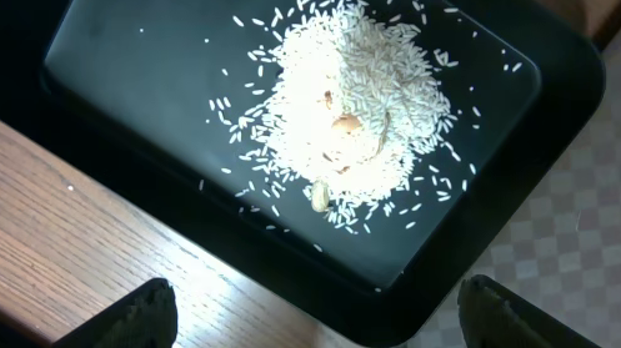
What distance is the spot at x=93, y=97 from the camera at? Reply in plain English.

From where the picture was taken, the spot at x=93, y=97 is about 239 mm away.

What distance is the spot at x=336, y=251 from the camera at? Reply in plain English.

From where the picture was taken, the spot at x=336, y=251 is about 249 mm away.

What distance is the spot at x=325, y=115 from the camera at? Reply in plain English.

From where the picture was taken, the spot at x=325, y=115 is about 219 mm away.

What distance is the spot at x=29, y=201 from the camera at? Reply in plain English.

From where the picture was taken, the spot at x=29, y=201 is about 260 mm away.

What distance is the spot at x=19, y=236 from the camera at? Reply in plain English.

From where the picture was taken, the spot at x=19, y=236 is about 266 mm away.

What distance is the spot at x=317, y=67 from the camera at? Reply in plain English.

From where the picture was taken, the spot at x=317, y=67 is about 220 mm away.

